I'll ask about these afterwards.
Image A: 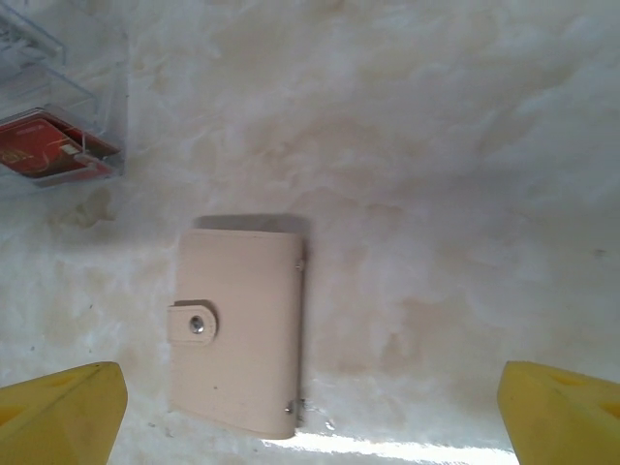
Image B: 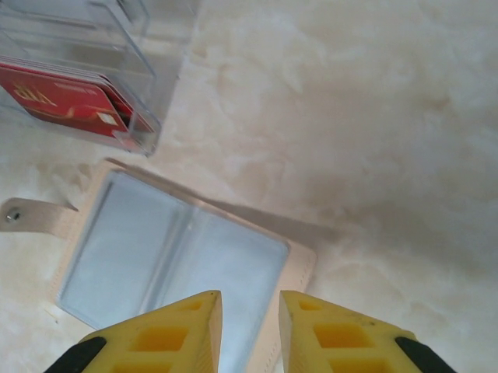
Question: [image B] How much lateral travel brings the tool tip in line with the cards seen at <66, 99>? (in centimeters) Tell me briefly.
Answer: Probably 10.9 centimeters to the left.

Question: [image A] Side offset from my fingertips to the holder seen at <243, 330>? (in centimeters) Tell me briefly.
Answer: Looks like 3.5 centimeters to the left.

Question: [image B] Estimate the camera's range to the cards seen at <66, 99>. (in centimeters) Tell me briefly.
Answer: Estimated at 18.0 centimeters.

